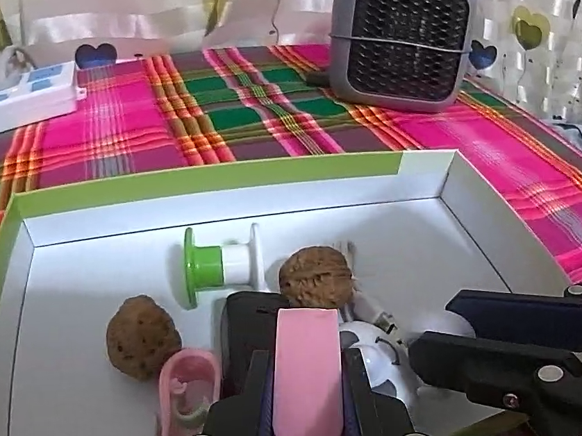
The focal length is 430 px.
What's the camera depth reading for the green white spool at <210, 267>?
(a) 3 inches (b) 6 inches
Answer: b
